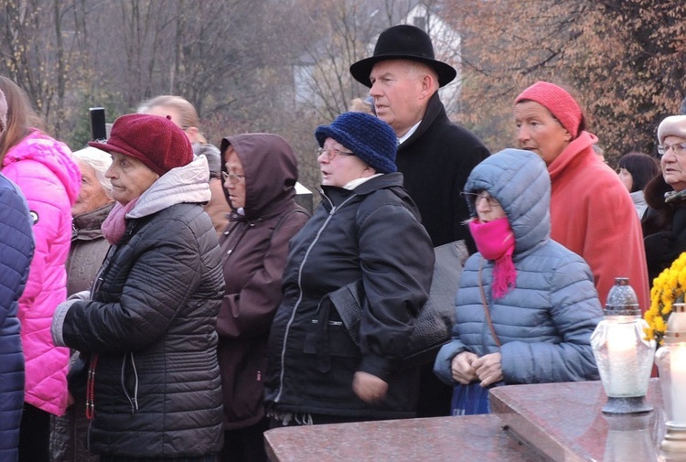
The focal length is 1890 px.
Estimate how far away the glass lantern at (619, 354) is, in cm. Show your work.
Edge pixels: (622, 277), (622, 414)
Physical size ~ 37.3 cm
Apparent size = 414 - 277 = 137 px
Depth = focal length * physical size / apparent size = 1890 * 37.3 / 137 = 514.6 cm
